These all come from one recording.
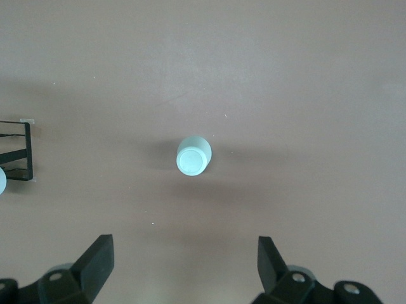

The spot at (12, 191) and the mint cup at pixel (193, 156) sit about 44.8 cm from each other.
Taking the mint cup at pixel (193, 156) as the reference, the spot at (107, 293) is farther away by 16.4 cm.
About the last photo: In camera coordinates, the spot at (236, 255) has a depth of 57.9 cm.
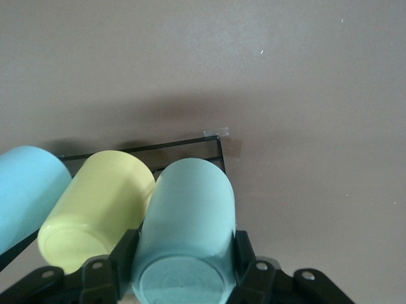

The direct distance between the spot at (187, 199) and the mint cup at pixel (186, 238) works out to 2.9 cm.
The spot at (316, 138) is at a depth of 30.0 cm.
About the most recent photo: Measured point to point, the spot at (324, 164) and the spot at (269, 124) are 9.0 cm apart.
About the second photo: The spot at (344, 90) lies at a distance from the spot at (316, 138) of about 6.3 cm.
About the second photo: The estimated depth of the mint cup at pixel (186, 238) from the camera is 12.0 cm.
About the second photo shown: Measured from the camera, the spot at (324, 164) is 31.1 cm away.
